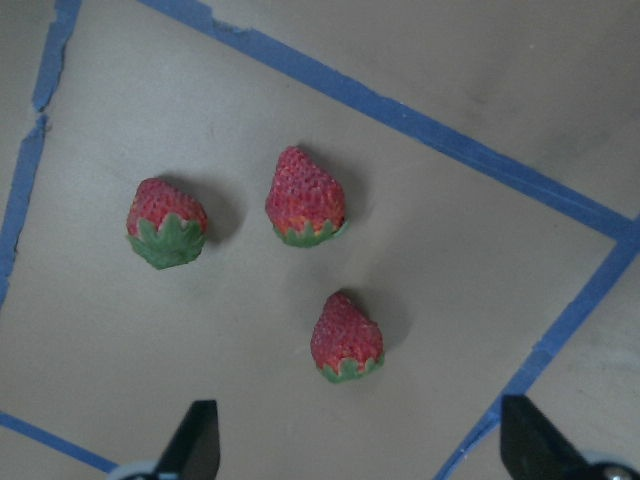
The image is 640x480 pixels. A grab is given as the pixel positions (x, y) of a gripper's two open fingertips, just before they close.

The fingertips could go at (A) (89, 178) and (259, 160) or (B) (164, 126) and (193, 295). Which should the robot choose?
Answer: B

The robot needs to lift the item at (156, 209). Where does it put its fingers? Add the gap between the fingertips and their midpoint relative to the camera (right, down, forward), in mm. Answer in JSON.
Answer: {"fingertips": [[131, 157], [219, 271]], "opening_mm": 60, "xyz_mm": [-61, -11, 196]}

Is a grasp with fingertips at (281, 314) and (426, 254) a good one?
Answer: No

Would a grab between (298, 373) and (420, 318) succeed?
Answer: Yes

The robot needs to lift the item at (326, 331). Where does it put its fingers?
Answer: [[290, 326], [409, 340]]

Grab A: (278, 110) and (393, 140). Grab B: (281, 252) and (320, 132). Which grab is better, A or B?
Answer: B

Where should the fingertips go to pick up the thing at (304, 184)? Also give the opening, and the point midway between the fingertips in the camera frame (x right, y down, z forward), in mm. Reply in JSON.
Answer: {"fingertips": [[247, 164], [370, 230]], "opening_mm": 57, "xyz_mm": [-5, -18, 188]}

